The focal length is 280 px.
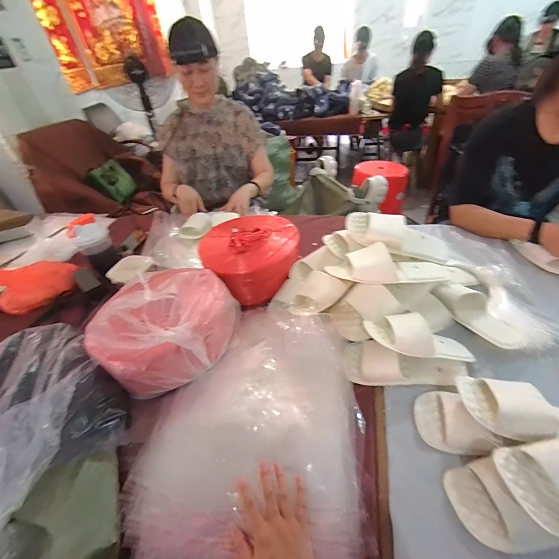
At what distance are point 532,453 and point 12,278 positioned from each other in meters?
1.19

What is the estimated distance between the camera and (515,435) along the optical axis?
40.4 centimetres

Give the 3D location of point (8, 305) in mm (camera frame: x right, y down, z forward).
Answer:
(-743, 71, 772)

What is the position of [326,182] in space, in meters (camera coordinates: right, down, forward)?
(0.228, -0.475, 1.377)

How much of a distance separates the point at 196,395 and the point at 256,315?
22.4 cm

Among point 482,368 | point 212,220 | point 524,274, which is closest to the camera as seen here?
point 482,368

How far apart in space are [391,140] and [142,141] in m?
1.82

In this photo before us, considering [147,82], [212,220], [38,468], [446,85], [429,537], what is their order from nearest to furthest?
[429,537] → [38,468] → [212,220] → [147,82] → [446,85]

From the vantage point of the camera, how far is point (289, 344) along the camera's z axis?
0.59 metres

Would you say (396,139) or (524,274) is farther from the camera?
(396,139)

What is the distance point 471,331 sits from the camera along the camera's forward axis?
0.59m

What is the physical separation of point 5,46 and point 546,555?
2624 mm

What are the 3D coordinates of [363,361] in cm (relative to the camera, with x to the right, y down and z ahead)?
(17.0, 16.6, 56.9)

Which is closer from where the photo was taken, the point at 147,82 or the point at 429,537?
the point at 429,537

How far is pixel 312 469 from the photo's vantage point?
44.7cm

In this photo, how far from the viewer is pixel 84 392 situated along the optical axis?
19.62 inches

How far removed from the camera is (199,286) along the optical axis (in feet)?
2.06

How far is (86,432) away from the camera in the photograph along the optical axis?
492 millimetres

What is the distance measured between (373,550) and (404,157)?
2.42 m

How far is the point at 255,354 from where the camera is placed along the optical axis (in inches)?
23.85

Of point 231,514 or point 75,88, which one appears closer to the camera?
point 231,514

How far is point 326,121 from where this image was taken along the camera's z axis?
2.27 m

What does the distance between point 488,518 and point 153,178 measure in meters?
2.05
